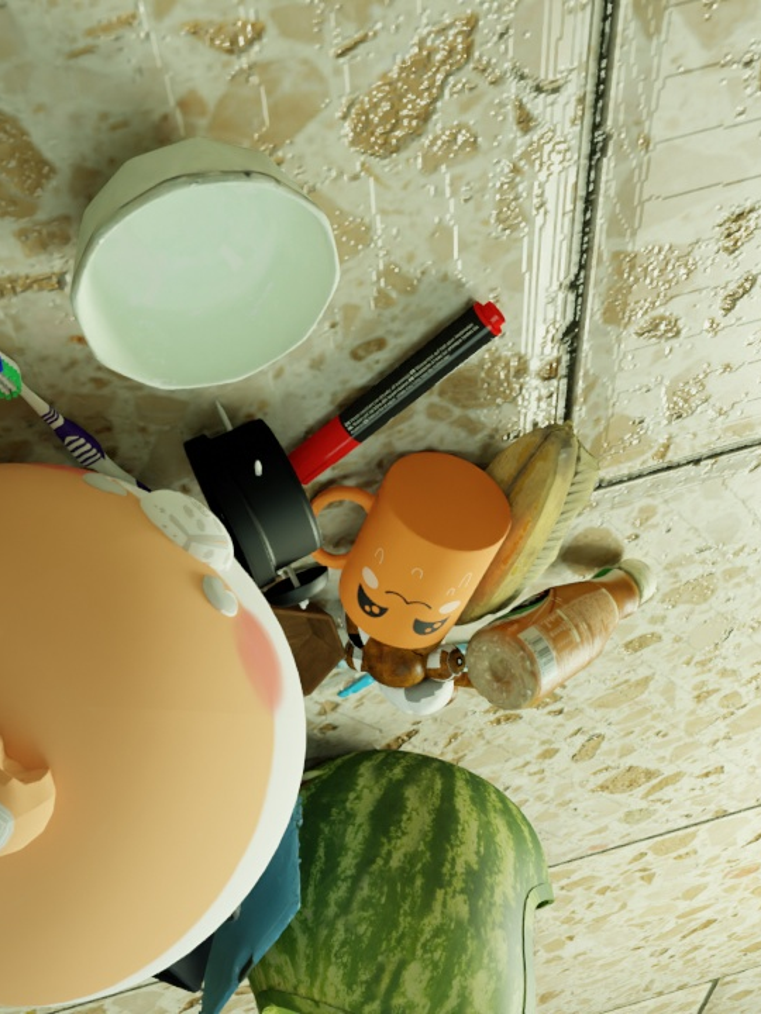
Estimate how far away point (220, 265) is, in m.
0.537
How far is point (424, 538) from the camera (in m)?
0.743
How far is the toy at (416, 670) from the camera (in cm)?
88.4
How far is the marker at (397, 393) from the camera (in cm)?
70.8
